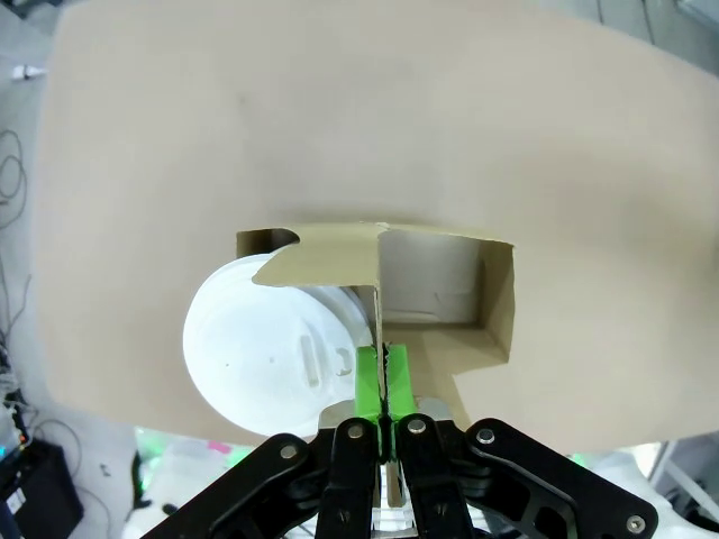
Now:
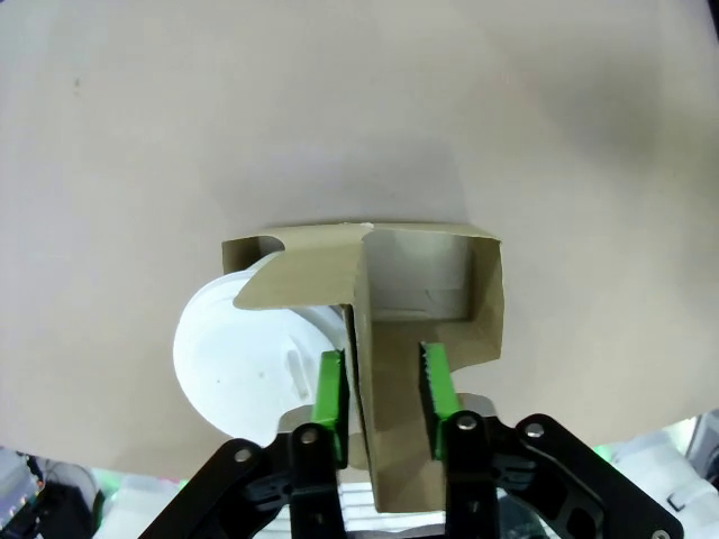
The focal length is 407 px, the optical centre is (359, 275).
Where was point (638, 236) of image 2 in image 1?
[639, 302]
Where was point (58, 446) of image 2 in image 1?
[137, 412]
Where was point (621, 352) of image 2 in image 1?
[614, 382]
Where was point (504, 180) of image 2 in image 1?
[560, 251]
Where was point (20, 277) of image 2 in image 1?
[137, 255]
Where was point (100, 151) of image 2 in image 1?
[253, 164]
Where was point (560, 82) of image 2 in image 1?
[609, 186]
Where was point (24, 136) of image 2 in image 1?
[163, 126]
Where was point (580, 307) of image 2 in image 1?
[592, 346]
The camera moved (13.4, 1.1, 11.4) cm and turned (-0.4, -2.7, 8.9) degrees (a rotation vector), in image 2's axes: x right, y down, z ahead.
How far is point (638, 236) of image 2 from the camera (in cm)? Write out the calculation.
In image 1: (639, 302)
Lens distortion: too large to triangulate
Depth by eye ~ 33.4 cm
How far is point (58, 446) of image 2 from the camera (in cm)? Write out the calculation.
In image 1: (137, 412)
Lens distortion: too large to triangulate
Depth by eye ~ 38.7 cm
